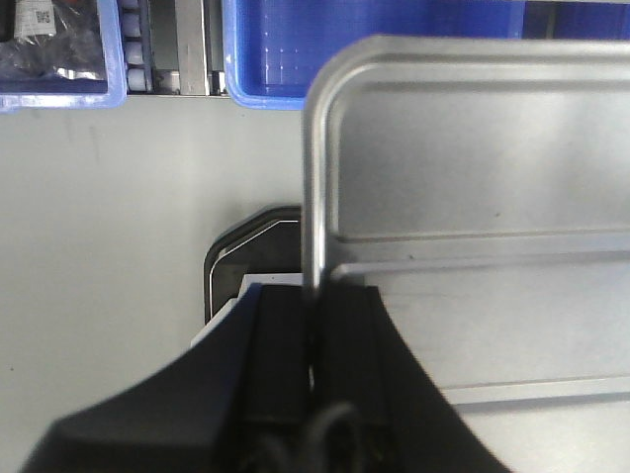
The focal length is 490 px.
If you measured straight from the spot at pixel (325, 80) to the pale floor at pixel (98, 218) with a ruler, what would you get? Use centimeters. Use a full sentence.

The distance of the spot at pixel (325, 80) from the pale floor at pixel (98, 218) is about 90.7 cm.

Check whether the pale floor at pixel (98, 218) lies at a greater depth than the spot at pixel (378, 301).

Yes

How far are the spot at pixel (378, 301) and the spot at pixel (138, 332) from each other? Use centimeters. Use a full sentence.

The spot at pixel (378, 301) and the spot at pixel (138, 332) sit about 106.5 cm from each other.

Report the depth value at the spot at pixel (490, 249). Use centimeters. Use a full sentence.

The estimated depth of the spot at pixel (490, 249) from the camera is 13.6 cm.

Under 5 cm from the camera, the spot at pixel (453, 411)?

No

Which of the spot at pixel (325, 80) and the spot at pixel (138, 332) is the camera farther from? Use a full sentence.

For the spot at pixel (325, 80) versus the spot at pixel (138, 332), the deeper object is the spot at pixel (138, 332).

